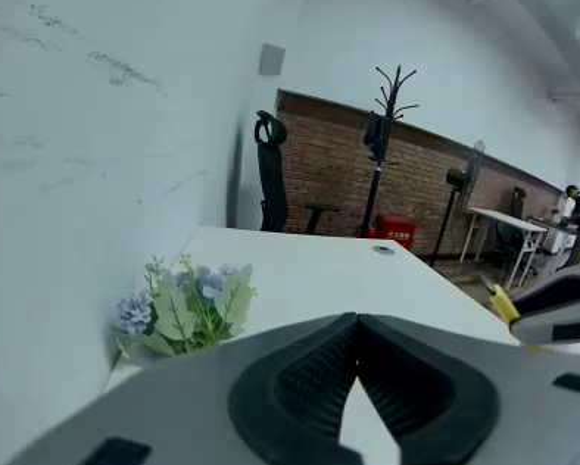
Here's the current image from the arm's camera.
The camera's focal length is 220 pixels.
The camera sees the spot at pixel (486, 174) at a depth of 206.3 centimeters.
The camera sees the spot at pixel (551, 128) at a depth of 174.1 centimeters.
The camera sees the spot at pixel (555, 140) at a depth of 182.3 centimeters.
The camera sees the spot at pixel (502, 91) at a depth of 154.5 centimeters.
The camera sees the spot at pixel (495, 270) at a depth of 219.1 centimeters.
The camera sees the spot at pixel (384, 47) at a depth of 141.2 centimeters.
